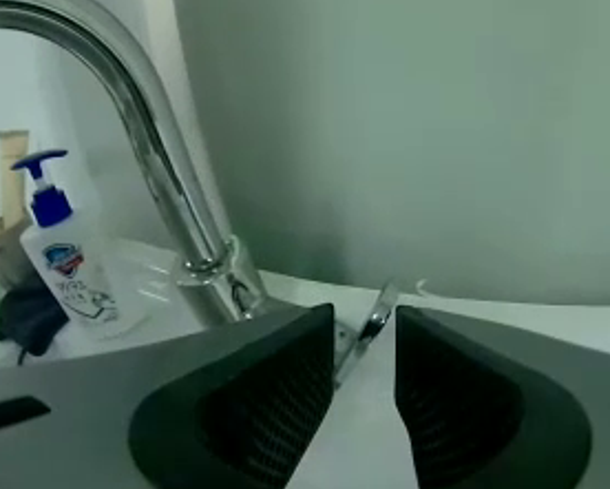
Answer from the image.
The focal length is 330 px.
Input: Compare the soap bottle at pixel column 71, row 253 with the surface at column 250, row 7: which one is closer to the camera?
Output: the soap bottle at pixel column 71, row 253
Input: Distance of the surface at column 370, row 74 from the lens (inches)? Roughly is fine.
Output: approximately 11 in
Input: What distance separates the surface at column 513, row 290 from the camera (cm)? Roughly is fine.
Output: approximately 33 cm
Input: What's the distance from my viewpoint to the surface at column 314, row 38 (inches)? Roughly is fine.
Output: approximately 11 in
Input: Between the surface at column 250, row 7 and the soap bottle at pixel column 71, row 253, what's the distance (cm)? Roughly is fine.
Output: approximately 29 cm
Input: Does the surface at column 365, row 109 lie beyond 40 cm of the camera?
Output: no
